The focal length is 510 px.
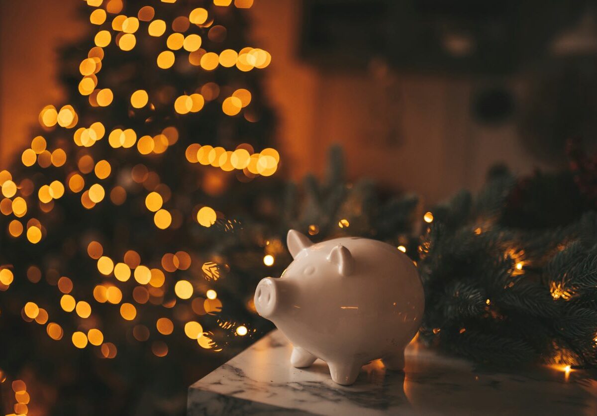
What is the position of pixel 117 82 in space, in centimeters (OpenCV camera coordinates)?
(-50, -34, 139)

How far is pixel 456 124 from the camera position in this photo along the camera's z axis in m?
3.31

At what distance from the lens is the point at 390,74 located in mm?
3332

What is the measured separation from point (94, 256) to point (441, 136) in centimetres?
256

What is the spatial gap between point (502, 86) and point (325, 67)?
3.78 feet

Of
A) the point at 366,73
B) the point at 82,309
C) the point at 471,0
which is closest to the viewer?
the point at 82,309

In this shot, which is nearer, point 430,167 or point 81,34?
point 81,34

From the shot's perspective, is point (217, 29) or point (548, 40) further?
point (548, 40)

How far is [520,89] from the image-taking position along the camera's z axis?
3.06 meters

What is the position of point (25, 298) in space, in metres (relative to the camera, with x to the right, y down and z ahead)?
(-0.73, 0.24, 1.35)

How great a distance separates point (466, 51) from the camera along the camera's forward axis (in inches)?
116

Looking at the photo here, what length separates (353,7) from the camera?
3154 mm

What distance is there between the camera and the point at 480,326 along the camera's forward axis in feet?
2.12

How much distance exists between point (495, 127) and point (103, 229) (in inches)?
101

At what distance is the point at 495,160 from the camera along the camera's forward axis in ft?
10.4

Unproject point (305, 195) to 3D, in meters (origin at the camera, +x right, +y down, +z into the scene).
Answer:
(0.01, -0.03, 1.04)

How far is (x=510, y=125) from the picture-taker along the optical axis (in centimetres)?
312

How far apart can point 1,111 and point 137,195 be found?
84cm

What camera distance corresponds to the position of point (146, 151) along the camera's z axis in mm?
1388

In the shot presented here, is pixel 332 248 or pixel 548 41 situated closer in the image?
pixel 332 248

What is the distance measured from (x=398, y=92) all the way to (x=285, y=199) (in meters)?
2.59

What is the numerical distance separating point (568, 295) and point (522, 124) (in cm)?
275

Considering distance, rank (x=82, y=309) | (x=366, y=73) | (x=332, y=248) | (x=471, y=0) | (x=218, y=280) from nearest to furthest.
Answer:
(x=332, y=248), (x=218, y=280), (x=82, y=309), (x=471, y=0), (x=366, y=73)
